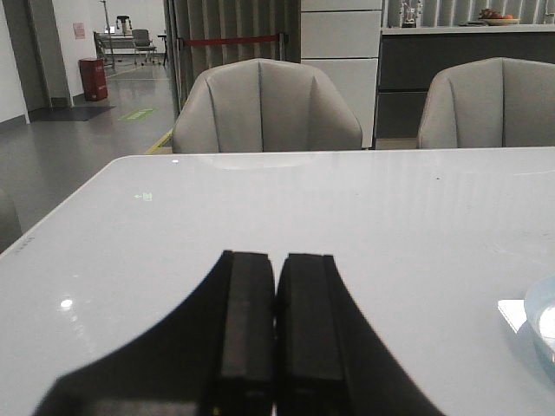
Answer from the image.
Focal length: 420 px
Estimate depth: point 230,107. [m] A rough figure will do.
1.14 m.
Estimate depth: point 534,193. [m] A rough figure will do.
0.67 m.
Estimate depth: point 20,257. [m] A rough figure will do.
0.53 m.
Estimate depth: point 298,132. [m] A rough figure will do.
1.15 m.
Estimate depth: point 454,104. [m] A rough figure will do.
1.05 m.
